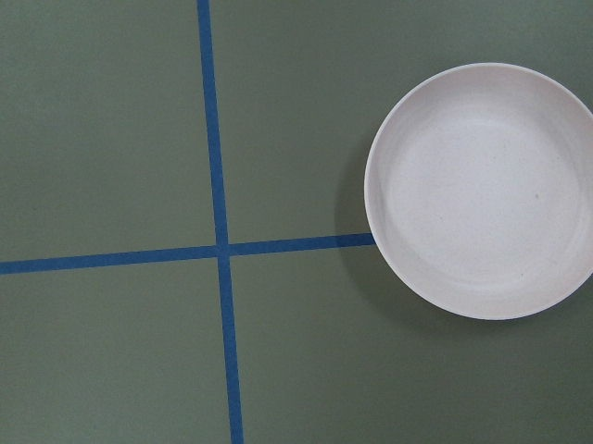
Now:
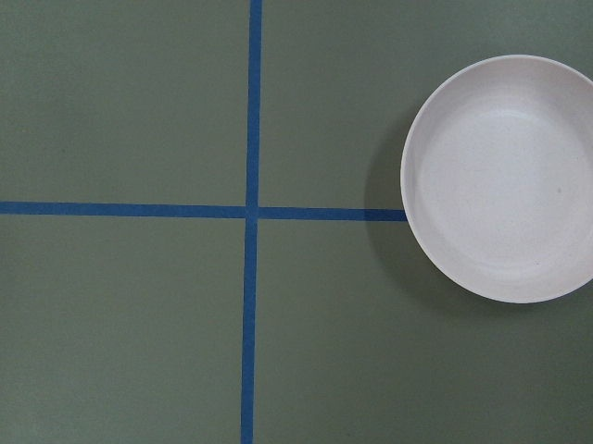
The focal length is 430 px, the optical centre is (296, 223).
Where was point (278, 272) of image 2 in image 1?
[255, 308]
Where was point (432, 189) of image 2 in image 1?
[402, 209]
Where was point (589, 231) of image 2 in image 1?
[572, 236]
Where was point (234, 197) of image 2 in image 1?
[204, 237]
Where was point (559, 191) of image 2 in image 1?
[536, 196]
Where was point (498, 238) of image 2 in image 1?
[477, 252]
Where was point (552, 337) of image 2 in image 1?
[546, 348]
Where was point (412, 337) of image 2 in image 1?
[399, 362]
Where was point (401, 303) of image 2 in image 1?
[384, 328]
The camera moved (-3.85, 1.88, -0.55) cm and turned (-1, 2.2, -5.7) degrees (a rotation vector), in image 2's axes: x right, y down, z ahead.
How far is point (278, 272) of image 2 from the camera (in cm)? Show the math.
Same point in image 1: (255, 308)
Lens distortion: small
Corrected for the turn = (255, 308) rotated by (1, -2.2, 5.7) degrees = (231, 295)
Disparity in x = 231 − 278 = -47 px
Pixels from centre = 231 − 296 = -65 px
Depth = (focal length × move right − pixels from centre × move ahead) ÷ disparity = (430 × (-3.85) − (-65) × (-0.55)) ÷ (-47) = (-1655.5 − 35.75) ÷ (-47) = -1691.25 ÷ (-47) = 36.0 cm
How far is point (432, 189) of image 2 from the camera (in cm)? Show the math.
Same point in image 1: (402, 209)
Lens distortion: small
Corrected for the turn = (402, 209) rotated by (1, -2.2, 5.7) degrees = (386, 211)
Disparity in x = 386 − 432 = -46 px
Pixels from centre = 386 − 296 = 90 px
Depth = (focal length × move right − pixels from centre × move ahead) ÷ disparity = (430 × (-3.85) − 90 × (-0.55)) ÷ (-46) = (-1655.5 − (-49.5)) ÷ (-46) = -1606 ÷ (-46) = 34.9 cm
